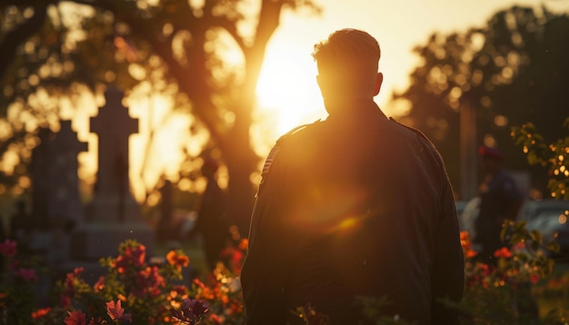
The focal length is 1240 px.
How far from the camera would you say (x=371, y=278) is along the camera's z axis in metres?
3.82

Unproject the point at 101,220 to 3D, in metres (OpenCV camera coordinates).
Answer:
(-2.59, 0.82, 17.50)

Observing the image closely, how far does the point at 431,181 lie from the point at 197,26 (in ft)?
66.6

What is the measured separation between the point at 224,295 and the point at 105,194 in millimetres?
10259

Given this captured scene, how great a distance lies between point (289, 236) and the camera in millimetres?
3877

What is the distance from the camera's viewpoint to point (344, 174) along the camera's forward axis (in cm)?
387

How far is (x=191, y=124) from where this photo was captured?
202ft

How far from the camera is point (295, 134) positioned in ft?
12.9

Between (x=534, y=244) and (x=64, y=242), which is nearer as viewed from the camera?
(x=534, y=244)

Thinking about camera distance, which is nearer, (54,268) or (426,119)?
(54,268)

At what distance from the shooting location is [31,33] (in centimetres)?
2766

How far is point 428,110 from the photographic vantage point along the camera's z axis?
76.2 metres

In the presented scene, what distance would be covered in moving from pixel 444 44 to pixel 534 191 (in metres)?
10.6

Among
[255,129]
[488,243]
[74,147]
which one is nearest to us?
[488,243]

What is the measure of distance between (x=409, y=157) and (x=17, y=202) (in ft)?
102

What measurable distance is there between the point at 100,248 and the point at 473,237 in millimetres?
5655

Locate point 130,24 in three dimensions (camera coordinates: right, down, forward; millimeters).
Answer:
(-2987, -2688, 23969)

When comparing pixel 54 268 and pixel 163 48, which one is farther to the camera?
pixel 163 48

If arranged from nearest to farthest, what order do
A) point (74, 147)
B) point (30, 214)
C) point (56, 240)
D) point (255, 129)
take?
point (74, 147) < point (56, 240) < point (30, 214) < point (255, 129)

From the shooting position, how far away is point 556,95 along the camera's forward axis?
19.2 m

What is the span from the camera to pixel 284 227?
3.88 metres

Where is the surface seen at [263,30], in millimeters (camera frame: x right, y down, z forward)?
(-330, -2044, 19109)

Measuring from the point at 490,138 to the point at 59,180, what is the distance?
141 feet
